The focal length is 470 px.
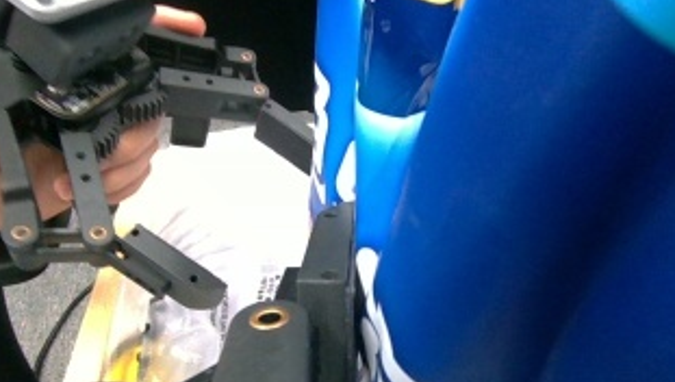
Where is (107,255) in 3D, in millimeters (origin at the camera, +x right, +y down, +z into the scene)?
(-82, 23, 177)

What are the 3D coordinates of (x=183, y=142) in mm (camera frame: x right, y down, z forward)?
(-76, -24, 243)

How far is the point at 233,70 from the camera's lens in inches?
9.45

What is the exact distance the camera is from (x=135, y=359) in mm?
222

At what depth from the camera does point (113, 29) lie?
7.28 inches

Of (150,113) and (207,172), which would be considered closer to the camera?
(150,113)

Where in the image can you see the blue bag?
[595,272]

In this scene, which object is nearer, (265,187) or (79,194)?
(79,194)

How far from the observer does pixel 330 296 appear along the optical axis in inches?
2.99

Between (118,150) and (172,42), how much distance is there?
0.056 metres

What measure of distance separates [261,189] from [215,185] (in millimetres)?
32

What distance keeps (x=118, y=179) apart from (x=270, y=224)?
10.0 cm

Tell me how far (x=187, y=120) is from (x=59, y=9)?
0.257ft

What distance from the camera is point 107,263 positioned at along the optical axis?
18.2cm

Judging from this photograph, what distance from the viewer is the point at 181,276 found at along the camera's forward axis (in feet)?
0.577

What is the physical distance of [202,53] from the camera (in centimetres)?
23.3

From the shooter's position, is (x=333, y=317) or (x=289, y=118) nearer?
(x=333, y=317)

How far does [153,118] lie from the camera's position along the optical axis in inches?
8.80
